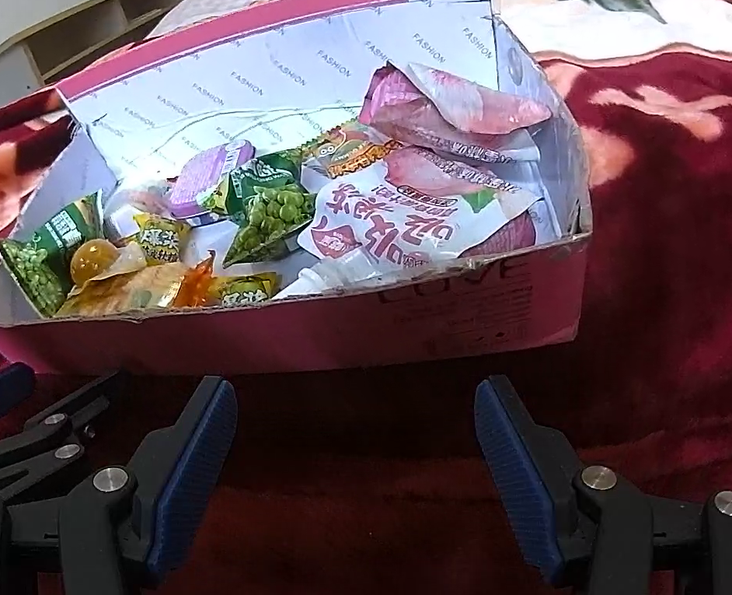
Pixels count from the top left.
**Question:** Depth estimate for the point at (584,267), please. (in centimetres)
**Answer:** around 13.2 cm

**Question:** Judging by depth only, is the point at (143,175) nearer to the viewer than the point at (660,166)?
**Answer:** no

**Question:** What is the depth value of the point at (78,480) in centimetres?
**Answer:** around 9.8 cm

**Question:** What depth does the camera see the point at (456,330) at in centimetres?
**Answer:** around 15.0 cm

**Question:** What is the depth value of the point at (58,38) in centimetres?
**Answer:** around 116.4 cm

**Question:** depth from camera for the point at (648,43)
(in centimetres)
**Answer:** around 32.4 cm

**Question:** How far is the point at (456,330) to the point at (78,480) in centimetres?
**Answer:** around 11.9 cm

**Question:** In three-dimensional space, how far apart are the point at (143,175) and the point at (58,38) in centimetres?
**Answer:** around 142.6 cm

